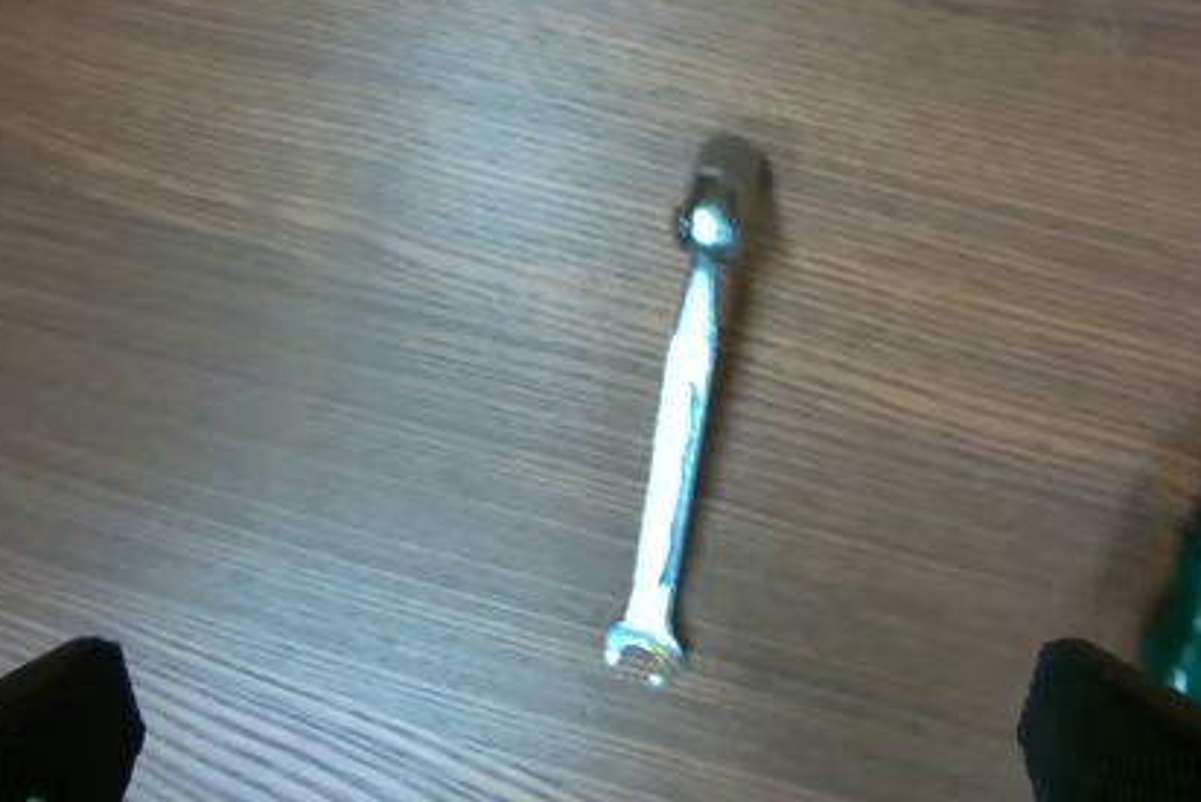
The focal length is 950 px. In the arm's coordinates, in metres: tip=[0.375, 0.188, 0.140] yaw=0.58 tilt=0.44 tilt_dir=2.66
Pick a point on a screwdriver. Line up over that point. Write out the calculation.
Screwdriver: pixel (1190, 643)
Where the gripper would land: (713, 439)
Gap right in the picture ~ 0.108 m
Gap up in the picture ~ -0.038 m
Picture right, in the arm's axes = (cos(yaw), sin(yaw)) = (cos(0.58), sin(0.58)) = (0.836, 0.548)
Picture up, in the arm's axes = (-sin(yaw), cos(yaw)) = (-0.548, 0.836)
Move = gap right * picture right + gap up * picture up = 0.108 * (0.836, 0.548) + (-0.038) * (-0.548, 0.836) = (0.111, 0.027) m
Goal = tip + move = (0.375, 0.188) + (0.111, 0.027) = (0.486, 0.215) m
Distance to move = sqrt(0.111**2 + 0.027**2) = 0.114 m
Already lined up (within 0.02 m)? 0.114 >= 0.02, so no
